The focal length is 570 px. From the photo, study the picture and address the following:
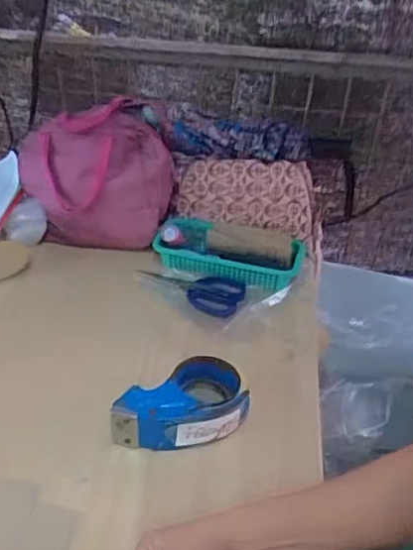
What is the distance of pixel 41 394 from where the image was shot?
74.7 centimetres

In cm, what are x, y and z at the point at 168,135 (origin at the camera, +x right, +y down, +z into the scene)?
(-6.3, -22.4, 94.0)

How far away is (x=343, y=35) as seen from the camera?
1.307m

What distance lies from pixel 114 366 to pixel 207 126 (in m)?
0.406

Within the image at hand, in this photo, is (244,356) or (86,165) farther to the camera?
(86,165)

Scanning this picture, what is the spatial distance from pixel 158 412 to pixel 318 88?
60.7 centimetres

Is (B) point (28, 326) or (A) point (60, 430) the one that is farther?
(B) point (28, 326)

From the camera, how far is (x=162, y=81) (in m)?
1.288

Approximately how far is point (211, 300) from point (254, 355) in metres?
0.135

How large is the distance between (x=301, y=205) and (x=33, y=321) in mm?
477

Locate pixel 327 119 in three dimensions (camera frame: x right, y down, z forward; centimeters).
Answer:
(20.4, -26.3, 100.6)

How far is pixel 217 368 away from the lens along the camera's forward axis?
28.59 inches

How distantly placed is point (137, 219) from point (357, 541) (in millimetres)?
643

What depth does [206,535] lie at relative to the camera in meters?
0.477

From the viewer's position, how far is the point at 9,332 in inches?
33.18

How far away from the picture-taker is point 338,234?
1275mm

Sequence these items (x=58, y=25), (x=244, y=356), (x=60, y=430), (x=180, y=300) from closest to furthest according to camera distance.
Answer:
(x=60, y=430)
(x=244, y=356)
(x=180, y=300)
(x=58, y=25)

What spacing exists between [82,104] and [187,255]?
39.0 cm

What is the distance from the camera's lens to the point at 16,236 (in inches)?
38.97

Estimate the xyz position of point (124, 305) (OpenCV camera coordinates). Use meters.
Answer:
(-0.129, 0.049, 0.890)

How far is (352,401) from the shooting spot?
1.156 m

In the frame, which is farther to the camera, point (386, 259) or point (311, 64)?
point (386, 259)

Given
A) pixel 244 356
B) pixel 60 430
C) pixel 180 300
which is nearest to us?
pixel 60 430
